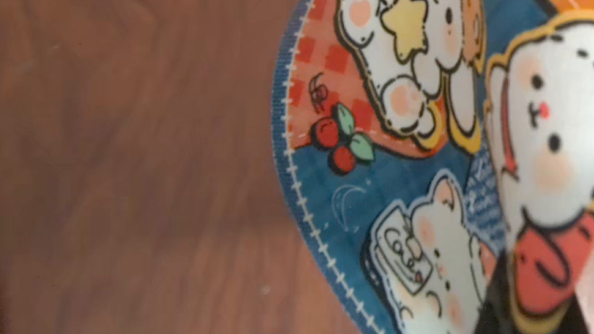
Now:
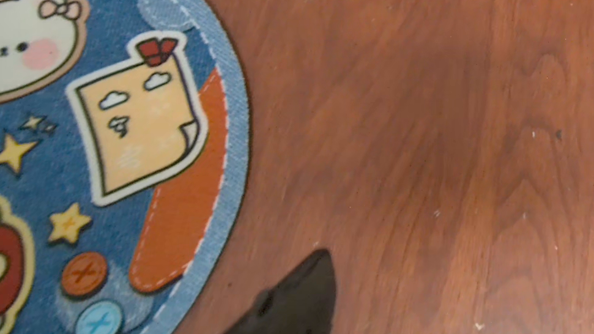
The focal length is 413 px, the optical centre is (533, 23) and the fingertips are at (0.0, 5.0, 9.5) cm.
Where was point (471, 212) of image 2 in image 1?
[310, 278]
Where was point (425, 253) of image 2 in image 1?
out of view
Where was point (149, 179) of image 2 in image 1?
out of view
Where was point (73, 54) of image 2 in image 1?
out of view
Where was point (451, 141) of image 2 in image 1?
[266, 200]
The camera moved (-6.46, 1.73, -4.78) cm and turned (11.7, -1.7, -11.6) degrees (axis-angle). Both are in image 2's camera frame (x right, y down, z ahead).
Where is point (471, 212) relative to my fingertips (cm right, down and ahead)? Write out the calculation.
In image 1: (310, 278)
Lens distortion: small
Without the rotation = (310, 278) rotated by (-11.7, 1.7, 11.6) degrees = (231, 346)
Disparity in x = 231 − 471 = -240 px
Pixels from centre = 231 − 533 = -302 px
Depth = (focal length × move right − pixels from centre × move ahead) / disparity = (413 × (-6.46) − (-302) × (-4.78)) / (-240) = (-2667.98 − 1443.56) / (-240) = -4111.54 / (-240) = 17.1 cm
Right of the camera ≈ -2.5 cm
Down from the camera ≈ 7.3 cm
From the fingertips = (right, down, depth) − fingertips = (-2.5, 7.3, 17.1) − (0.0, 5.0, 9.5) = (-2.5, 2.3, 7.6) cm
Between the fingers? no
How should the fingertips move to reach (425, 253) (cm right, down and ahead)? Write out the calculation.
In image 1: out of view, so can't triangulate
Depth by eye ≈ 16.7 cm
Right of the camera ≈ -4.4 cm
Down from the camera ≈ 8.7 cm
From the fingertips = (right, down, depth) − fingertips = (-4.4, 8.7, 16.7) − (0.0, 5.0, 9.5) = (-4.4, 3.7, 7.2) cm
Between the fingers? no
